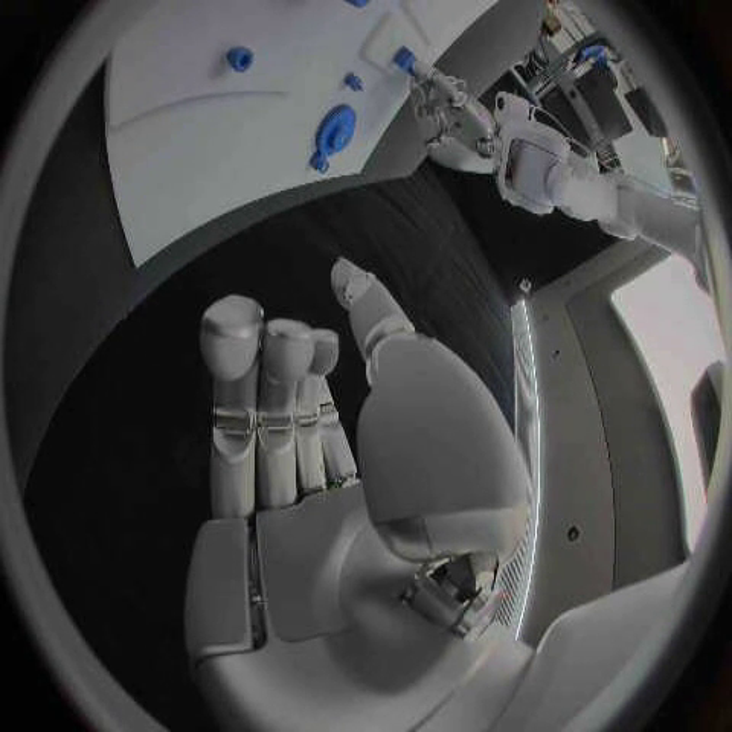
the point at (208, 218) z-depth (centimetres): 15
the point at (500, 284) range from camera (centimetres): 259
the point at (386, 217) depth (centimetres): 110
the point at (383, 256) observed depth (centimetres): 99
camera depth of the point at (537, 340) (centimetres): 189
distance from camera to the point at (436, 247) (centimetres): 141
